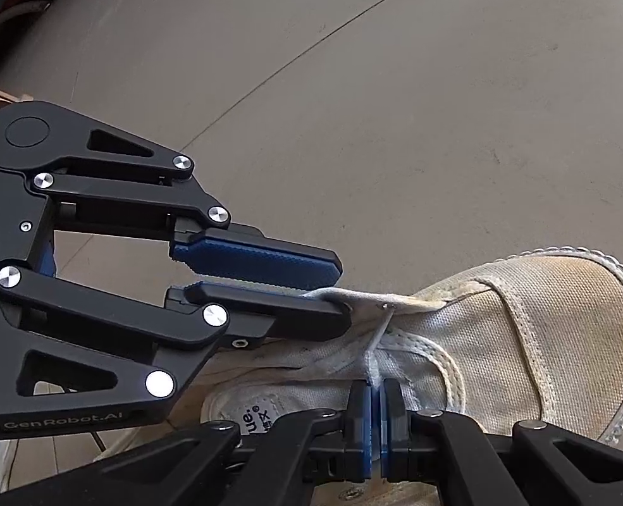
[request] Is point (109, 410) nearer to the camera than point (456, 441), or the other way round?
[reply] Point (456, 441) sits closer.
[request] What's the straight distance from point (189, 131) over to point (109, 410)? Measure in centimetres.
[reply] I get 32.9 cm.
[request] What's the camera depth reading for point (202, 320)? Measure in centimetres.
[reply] It's 14.0 cm away.
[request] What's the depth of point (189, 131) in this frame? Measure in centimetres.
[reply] Roughly 40.2 cm from the viewpoint.
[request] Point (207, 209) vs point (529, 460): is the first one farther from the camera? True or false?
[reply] true
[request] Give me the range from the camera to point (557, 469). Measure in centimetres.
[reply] The depth is 6.3 cm.
